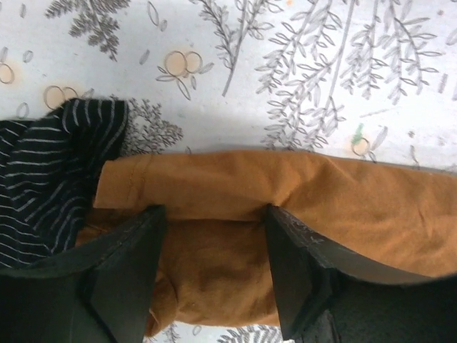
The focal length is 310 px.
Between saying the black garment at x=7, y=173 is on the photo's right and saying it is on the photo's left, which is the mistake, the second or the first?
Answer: the first
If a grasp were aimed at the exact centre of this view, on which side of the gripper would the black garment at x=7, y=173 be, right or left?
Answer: left
